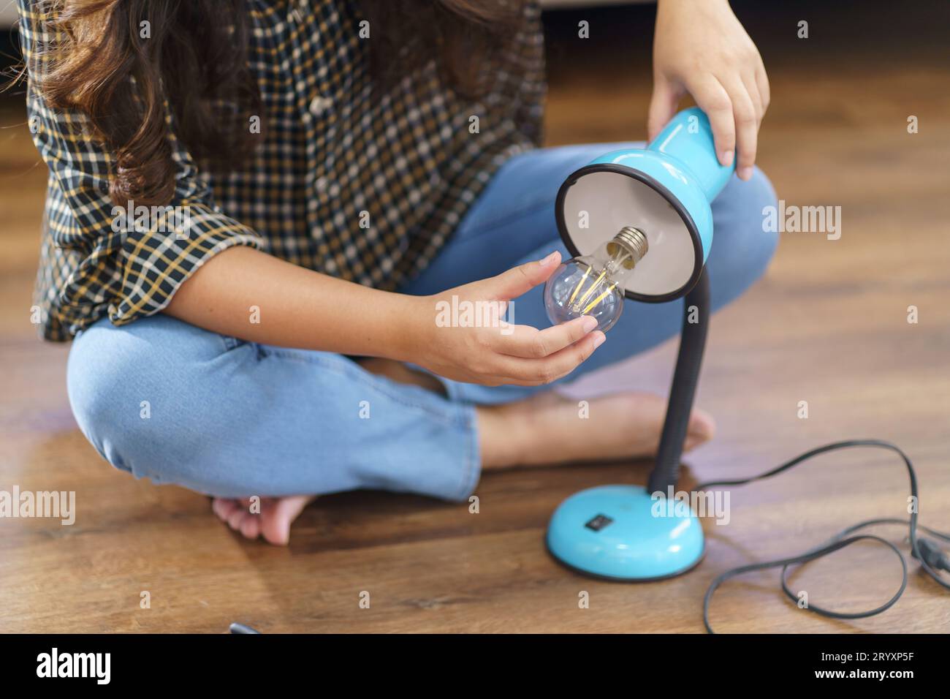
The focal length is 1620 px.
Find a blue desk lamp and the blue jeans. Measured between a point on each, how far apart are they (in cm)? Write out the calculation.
Blue desk lamp: pixel (643, 263), depth ≈ 122.8 cm
Blue jeans: pixel (338, 401), depth ≈ 140.3 cm
Gap in the image plane ≈ 26.8 cm
Depth gap = 140.3 - 122.8 = 17.5 cm
Straight-line distance = √(gap in the image plane² + depth gap²) = √(26.8² + 17.5²) = 32.0 cm
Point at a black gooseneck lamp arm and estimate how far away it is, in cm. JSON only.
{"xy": [683, 386], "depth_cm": 136.5}
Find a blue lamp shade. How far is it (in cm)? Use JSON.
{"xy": [650, 205], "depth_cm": 120.3}
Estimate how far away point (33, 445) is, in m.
1.576
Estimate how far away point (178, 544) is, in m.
1.438
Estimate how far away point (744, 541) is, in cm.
141.8
